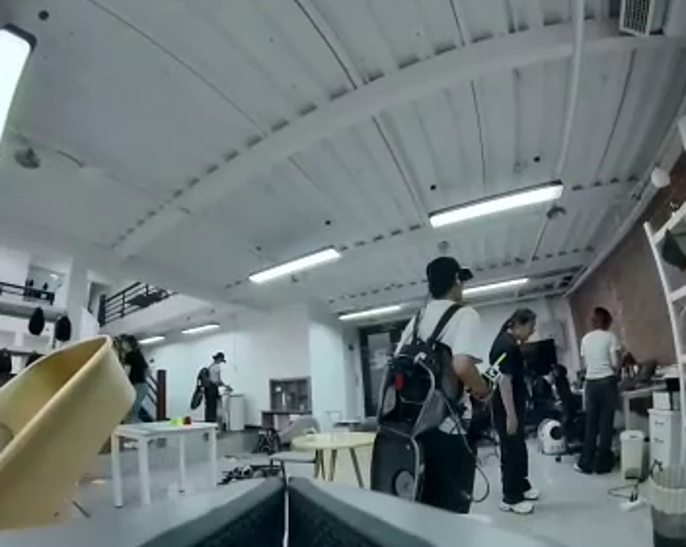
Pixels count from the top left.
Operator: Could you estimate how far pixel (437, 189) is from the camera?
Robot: 323.7cm
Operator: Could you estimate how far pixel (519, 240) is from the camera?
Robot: 440.8cm
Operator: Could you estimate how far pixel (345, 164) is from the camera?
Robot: 276.5cm
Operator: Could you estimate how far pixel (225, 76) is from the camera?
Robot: 174.3cm
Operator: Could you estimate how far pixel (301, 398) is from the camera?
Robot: 492.4cm
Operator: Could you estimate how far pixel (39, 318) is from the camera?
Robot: 189.9cm
